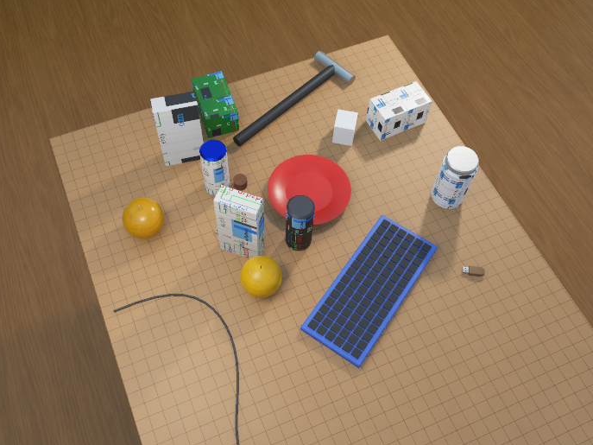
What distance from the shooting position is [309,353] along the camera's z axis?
1.213 m

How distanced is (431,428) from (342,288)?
0.296m

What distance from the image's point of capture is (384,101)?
1.426m

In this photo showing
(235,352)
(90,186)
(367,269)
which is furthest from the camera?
(90,186)

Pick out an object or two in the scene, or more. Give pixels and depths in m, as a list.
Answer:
- box [398,111]: 1.414 m
- can [299,222]: 1.216 m

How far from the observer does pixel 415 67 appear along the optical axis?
100.19 inches

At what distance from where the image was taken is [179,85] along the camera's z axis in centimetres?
246.5

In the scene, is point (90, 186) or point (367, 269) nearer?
point (367, 269)

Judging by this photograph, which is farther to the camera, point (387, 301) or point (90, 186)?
point (90, 186)

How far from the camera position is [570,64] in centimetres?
257.8

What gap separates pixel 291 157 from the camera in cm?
141.4

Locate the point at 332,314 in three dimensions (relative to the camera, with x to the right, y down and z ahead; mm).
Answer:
(68, 174, 1235)

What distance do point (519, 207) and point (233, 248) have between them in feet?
4.247

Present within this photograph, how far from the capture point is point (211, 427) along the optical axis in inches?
44.91

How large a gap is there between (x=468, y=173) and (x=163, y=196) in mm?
621

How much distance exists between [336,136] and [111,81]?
1.339m

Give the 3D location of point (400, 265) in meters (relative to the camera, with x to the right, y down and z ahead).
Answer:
(0.205, 0.085, 1.292)

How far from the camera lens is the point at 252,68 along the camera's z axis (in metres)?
2.517
